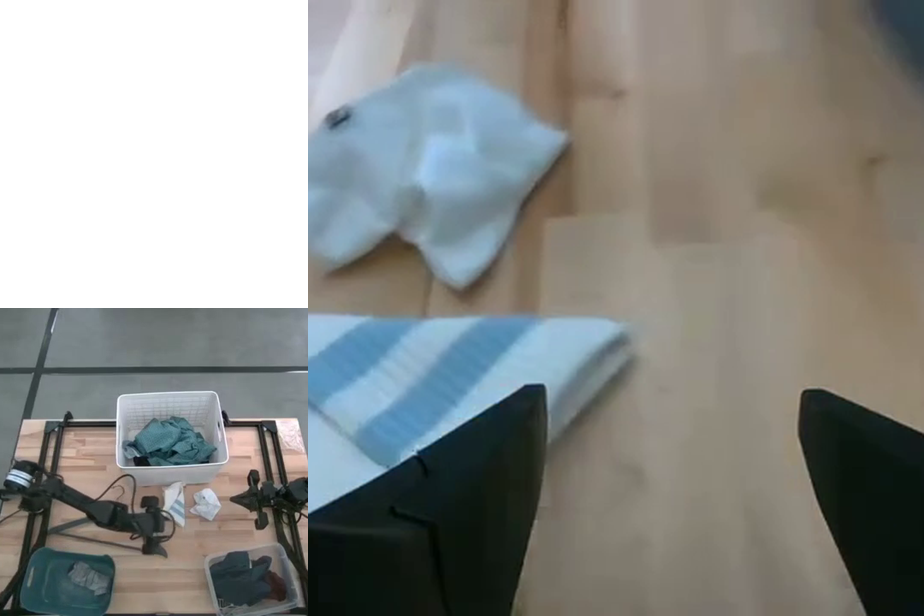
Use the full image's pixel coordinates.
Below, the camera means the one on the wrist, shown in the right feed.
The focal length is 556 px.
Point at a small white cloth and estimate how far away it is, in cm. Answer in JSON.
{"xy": [423, 163], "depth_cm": 21.4}
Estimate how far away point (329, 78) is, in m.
0.312
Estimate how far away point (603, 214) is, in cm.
24.2
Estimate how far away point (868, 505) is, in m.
0.082
